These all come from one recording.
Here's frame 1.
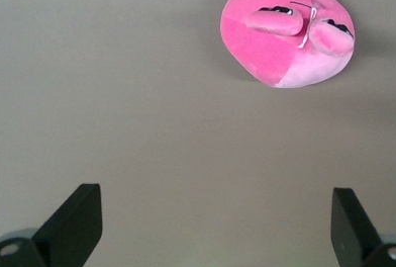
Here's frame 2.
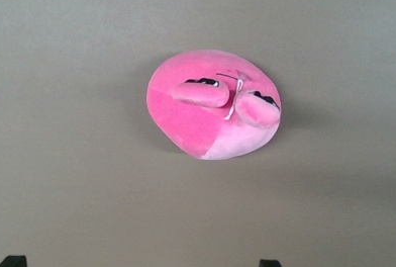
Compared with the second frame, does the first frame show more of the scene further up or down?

Down

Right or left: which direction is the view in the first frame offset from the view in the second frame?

Left

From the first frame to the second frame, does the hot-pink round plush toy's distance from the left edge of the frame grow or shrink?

Shrink

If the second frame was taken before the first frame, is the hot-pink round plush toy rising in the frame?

Yes

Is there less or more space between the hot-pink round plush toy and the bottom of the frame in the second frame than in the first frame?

Less

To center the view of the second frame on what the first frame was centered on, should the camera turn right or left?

Left

